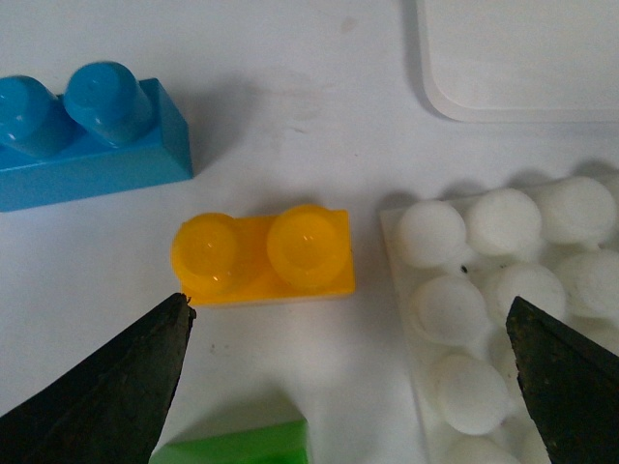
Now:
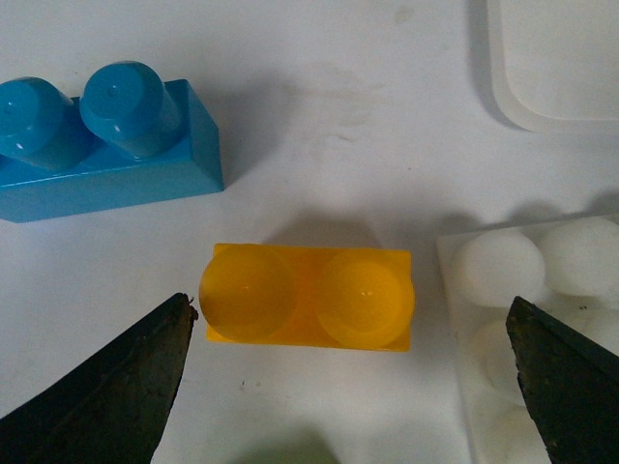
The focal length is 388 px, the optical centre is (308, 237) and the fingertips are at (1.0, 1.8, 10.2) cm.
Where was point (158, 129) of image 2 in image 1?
[132, 119]
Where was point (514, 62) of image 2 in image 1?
[438, 62]
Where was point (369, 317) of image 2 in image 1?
[312, 257]
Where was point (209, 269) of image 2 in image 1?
[177, 237]
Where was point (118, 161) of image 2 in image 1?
[97, 148]
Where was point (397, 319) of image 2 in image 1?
[336, 257]
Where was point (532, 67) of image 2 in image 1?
[453, 66]
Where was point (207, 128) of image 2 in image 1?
[176, 120]
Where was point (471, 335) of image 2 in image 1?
[410, 294]
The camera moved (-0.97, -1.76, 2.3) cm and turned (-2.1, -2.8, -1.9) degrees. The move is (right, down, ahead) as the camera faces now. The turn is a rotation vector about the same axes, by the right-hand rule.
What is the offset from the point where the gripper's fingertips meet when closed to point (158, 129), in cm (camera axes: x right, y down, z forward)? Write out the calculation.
Same point in image 1: (132, 119)
Lens distortion: small
Corrected for the turn = (132, 119) rotated by (2.1, 2.8, 1.9) degrees = (157, 100)
Shift in y = 100 - 129 = -29 px
Pixels from centre = 100 - 237 = -137 px
Depth = (focal length · move down - pixels from centre · move ahead) / shift = (388 · (-1.76) - (-137) · 2.3) / (-29) = (-682.88 - (-315.1)) / (-29) = -367.78 / (-29) = 12.7 cm
Right of the camera = (x - centre x) · depth / focal length = (158 - 308) · 12.7 / 388 = -4.9 cm
Down from the camera = (y - centre y) · depth / focal length = (129 - 237) · 12.7 / 388 = -3.5 cm
From the fingertips = (right, down, depth) - fingertips = (-4.9, -3.5, 12.7) - (1.0, 1.8, 10.2) = (-5.9, -5.3, 2.5) cm
Is that point where the fingertips would close? no
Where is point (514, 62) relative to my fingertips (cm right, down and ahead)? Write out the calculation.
Same point in image 1: (438, 62)
Lens distortion: small
Corrected for the turn = (438, 62) rotated by (2.1, 2.8, 1.9) degrees = (468, 46)
Shift in x = 468 - 514 = -46 px
Pixels from centre = 468 - 308 = 160 px
Depth = (focal length · move right - pixels from centre · move ahead) / shift = (388 · (-0.97) - 160 · 2.3) / (-46) = (-376.36 - 368) / (-46) = -744.36 / (-46) = 16.2 cm
Right of the camera = (x - centre x) · depth / focal length = (514 - 308) · 16.2 / 388 = 8.6 cm
Down from the camera = (y - centre y) · depth / focal length = (62 - 237) · 16.2 / 388 = -7.3 cm
From the fingertips = (right, down, depth) - fingertips = (8.6, -7.3, 16.2) - (1.0, 1.8, 10.2) = (7.6, -9.1, 6.0) cm
Is that point where the fingertips would close? no
